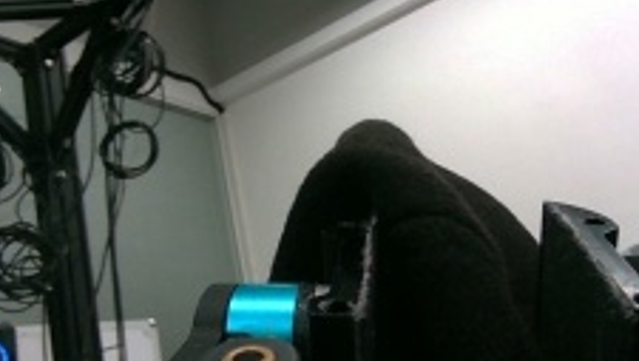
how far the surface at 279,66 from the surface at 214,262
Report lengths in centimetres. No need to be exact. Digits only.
132
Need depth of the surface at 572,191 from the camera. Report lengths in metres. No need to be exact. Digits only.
2.87
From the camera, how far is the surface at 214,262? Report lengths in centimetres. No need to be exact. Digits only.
385
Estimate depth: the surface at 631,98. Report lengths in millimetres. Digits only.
2756
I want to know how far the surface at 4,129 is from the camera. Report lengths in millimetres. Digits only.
1536
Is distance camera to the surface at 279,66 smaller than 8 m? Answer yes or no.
yes
